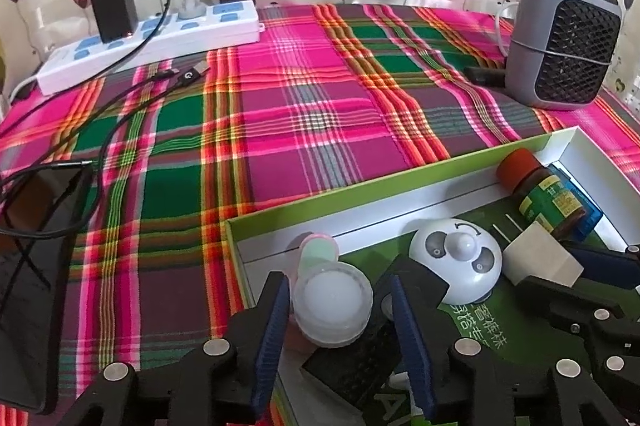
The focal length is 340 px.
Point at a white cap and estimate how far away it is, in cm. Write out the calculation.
Location: (331, 303)
Edge pixels: (292, 304), (372, 304)
Size in the image = 372 - 292 = 80 px
Actual size: about 2.7 cm
Depth = focal length * actual size / size in the image = 340 * 2.7 / 80 = 11.5 cm
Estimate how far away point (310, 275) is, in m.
0.11
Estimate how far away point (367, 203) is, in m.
0.16
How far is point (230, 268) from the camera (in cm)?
15.6
